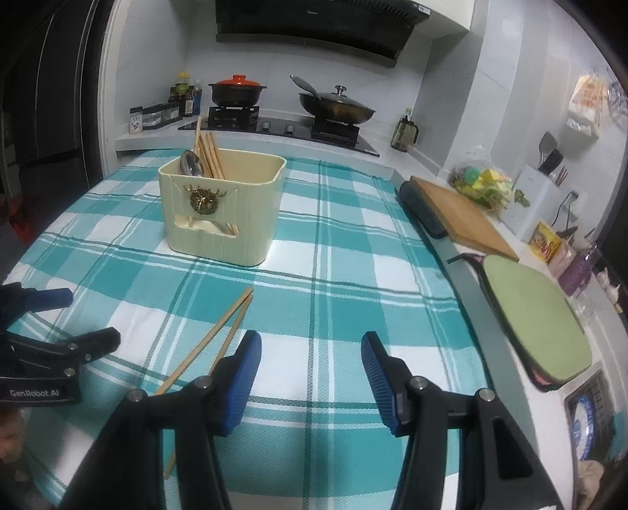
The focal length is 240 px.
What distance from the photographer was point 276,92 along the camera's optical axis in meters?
0.982

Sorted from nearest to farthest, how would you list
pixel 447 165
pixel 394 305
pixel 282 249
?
pixel 394 305 < pixel 282 249 < pixel 447 165

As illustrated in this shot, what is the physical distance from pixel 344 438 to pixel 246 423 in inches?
3.61

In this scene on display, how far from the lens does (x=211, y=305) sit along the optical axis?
0.884 ft

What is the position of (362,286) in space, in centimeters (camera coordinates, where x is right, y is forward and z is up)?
(7.6, 34.4, -2.2)

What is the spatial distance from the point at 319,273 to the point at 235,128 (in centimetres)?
69.4

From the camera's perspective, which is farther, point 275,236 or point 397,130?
point 397,130

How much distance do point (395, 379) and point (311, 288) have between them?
9.80 inches

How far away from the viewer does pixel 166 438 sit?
0.485ft

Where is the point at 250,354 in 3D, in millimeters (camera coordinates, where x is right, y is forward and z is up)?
(-25, 96, -35)

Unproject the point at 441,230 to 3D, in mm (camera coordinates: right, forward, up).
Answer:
(258, 420, 80)

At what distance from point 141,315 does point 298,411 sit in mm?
208

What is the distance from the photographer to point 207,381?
0.072m

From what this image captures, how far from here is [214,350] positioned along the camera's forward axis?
0.752 ft

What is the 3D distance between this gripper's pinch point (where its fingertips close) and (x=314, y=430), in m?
0.127

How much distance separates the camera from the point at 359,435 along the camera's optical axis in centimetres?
19.0

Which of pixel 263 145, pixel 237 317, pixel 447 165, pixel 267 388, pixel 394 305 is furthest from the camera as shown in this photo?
pixel 447 165

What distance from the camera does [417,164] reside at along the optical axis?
88.1 centimetres

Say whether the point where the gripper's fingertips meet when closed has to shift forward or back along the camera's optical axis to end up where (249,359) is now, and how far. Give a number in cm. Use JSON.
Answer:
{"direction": "back", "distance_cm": 3.5}

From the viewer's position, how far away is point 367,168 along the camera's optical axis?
70.9cm

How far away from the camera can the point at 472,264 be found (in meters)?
0.339

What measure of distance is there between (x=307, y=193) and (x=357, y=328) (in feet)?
1.167

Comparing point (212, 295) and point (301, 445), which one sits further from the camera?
point (212, 295)

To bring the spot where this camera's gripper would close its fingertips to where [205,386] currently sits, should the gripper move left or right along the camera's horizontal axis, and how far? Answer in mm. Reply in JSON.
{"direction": "left", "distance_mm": 37}

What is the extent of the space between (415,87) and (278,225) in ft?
3.909

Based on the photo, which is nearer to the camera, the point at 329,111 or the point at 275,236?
the point at 275,236

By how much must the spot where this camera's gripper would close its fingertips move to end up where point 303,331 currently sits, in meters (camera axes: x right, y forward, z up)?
(-0.009, 0.142, -0.032)
